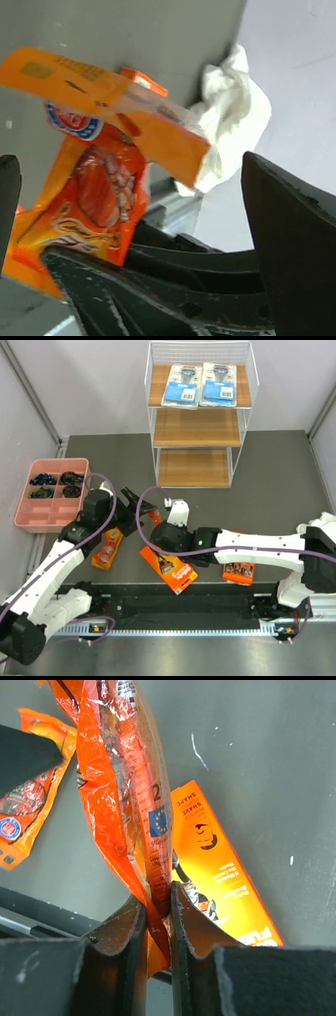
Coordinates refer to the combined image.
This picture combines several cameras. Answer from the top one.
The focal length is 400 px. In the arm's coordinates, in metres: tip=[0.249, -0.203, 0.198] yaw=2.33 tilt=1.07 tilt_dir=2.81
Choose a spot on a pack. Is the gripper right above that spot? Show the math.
Pack: at (96, 192)
Going straight down, the gripper lands at: (111, 156)
Offset right in the picture ~ 0.000 m
Offset up in the picture ~ -0.021 m
Picture right, in the arm's axes = (cos(yaw), sin(yaw)) = (cos(2.33), sin(2.33)) = (-0.688, 0.725)
Picture up, in the arm's axes = (-sin(yaw), cos(yaw)) = (-0.725, -0.688)
Move = offset right * picture right + offset up * picture up = 0.000 * (-0.688, 0.725) + (-0.021) * (-0.725, -0.688) = (0.015, 0.014) m
Target = tip + move = (0.249, -0.203) + (0.015, 0.014) = (0.264, -0.189) m
Length of the move = sqrt(0.015**2 + 0.014**2) = 0.021 m
Lined up (within 0.02 m)? 0.021 >= 0.02, so no
